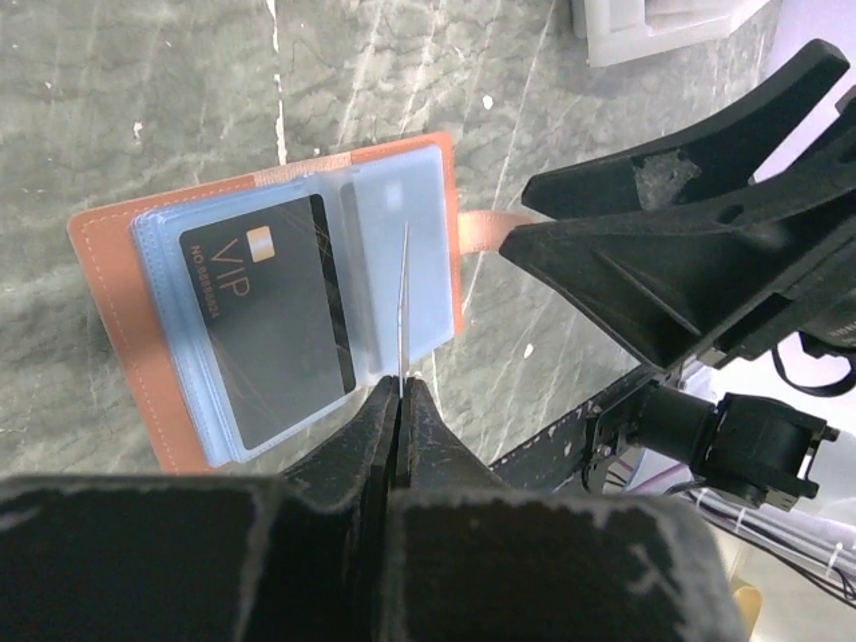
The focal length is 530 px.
Planning a pinch grasp on the black VIP card: how wide is it? -> 5.2cm
What's the range from the camera to the black VIP card? -> 18.0cm
